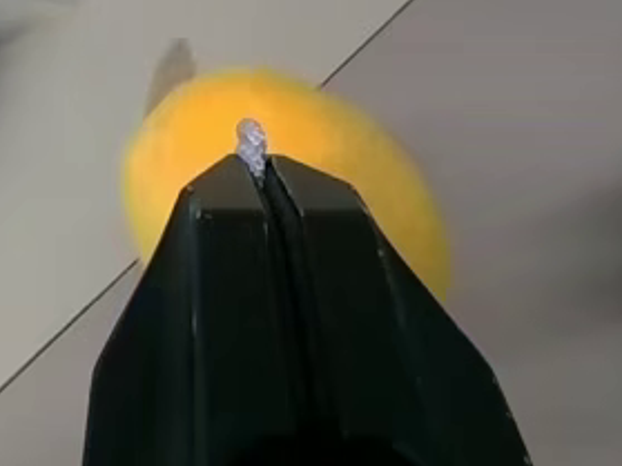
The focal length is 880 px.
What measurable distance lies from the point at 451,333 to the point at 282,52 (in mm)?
260

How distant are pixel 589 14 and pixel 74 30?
19.2 centimetres

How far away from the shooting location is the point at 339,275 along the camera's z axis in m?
0.073

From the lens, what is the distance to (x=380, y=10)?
32.4 centimetres

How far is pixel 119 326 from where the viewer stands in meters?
0.074

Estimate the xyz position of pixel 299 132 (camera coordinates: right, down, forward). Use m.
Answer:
(-0.002, -0.016, 0.137)

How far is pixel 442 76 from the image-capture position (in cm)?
30.9

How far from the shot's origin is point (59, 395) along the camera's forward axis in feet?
0.906

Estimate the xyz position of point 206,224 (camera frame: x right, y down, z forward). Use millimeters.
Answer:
(-9, -1, 76)

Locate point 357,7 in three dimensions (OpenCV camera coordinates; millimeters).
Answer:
(17, -84, 325)

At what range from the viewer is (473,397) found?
0.229 ft

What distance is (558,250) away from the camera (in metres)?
0.274

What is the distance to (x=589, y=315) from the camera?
263mm

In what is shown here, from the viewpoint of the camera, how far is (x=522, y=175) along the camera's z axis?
11.33 inches
